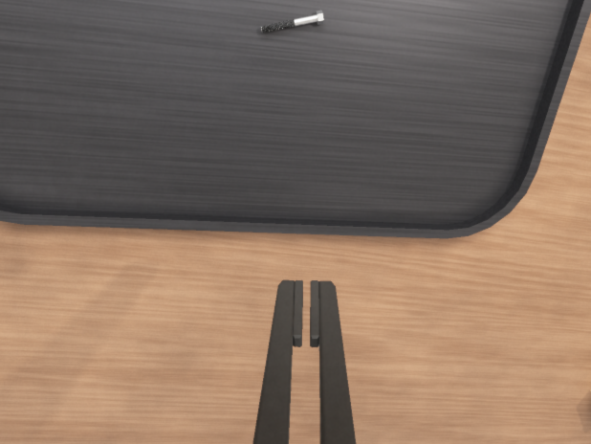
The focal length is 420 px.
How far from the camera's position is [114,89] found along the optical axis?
187 mm

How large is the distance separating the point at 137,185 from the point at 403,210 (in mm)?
138

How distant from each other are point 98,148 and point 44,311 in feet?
0.33

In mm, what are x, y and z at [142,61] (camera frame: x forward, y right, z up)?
(184, -66, 69)

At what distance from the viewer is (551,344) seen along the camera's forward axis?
0.29m

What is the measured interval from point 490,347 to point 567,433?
12.7 cm

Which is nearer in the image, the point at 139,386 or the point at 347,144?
the point at 347,144

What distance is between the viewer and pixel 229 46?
0.609ft

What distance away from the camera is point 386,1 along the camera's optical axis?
7.35 inches

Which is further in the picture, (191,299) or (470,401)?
(470,401)

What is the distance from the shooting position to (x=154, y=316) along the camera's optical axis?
240 millimetres

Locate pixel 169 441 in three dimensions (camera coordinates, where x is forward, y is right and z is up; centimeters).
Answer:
(28.0, -8.4, -14.6)

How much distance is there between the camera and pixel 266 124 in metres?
0.20

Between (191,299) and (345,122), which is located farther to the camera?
(191,299)

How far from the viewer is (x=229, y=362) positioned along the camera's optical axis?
10.23 inches

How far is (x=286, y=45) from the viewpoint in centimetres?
18.9

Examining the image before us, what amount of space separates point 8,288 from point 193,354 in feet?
0.34
